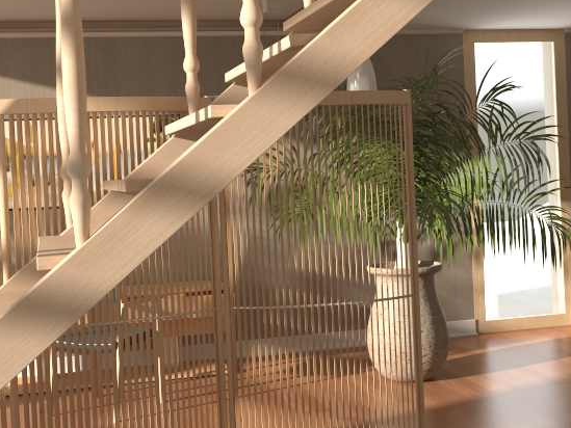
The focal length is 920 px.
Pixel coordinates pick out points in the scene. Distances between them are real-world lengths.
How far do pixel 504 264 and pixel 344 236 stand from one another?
4.49ft

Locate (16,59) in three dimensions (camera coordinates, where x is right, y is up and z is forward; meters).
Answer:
(-1.87, 1.07, 6.37)

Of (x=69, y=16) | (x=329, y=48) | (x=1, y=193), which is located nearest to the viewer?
(x=69, y=16)

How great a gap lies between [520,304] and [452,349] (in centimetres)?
97

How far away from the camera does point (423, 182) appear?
5.79 meters

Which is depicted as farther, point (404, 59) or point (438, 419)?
point (404, 59)

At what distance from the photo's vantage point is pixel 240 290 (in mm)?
6828

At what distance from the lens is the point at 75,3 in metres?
2.07

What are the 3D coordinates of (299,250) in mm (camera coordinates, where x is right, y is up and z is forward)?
(101, -276, 6932)

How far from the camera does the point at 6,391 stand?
234 inches

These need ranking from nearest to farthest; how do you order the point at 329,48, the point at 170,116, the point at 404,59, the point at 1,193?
the point at 329,48
the point at 1,193
the point at 170,116
the point at 404,59

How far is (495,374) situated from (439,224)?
3.49 feet

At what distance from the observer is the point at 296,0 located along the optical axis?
604 centimetres

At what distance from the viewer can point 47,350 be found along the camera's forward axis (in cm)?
313

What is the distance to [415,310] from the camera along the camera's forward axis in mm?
3542

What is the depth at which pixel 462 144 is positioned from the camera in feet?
18.3

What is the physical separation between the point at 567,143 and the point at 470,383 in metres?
2.66

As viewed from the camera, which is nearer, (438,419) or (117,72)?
(438,419)

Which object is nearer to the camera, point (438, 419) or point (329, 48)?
point (329, 48)

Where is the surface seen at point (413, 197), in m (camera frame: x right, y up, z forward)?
(0.49, 0.06, 3.52)

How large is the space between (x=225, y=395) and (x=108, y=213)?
2.87 feet

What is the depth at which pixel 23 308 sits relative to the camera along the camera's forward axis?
6.73 feet

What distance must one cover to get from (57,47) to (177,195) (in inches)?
42.8
